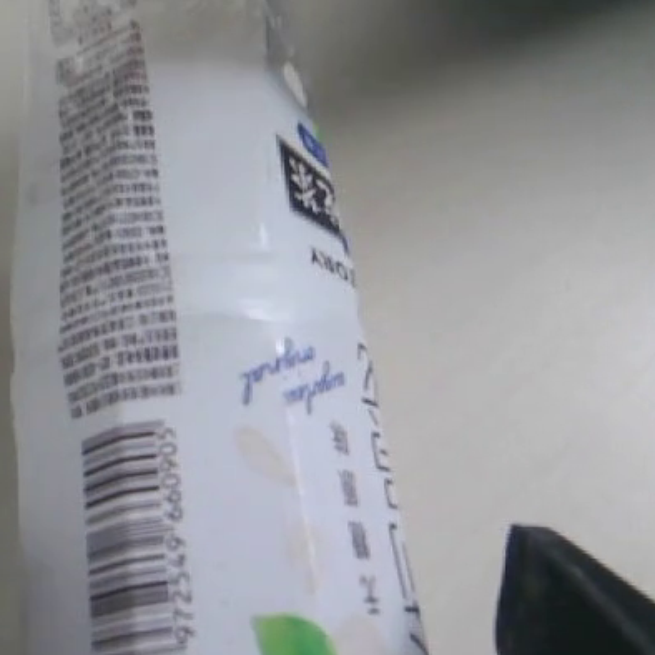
<question>How big is the sideways gap from the hand to the bottle at (228,644), and which way? Tell me briefly.</question>
<answer>Estimate: 0.4 centimetres left.</answer>
<question>How far is the bottle at (228,644) from me, looking through this camera? Tell me briefly.</question>
<answer>10.2 centimetres, roughly.</answer>
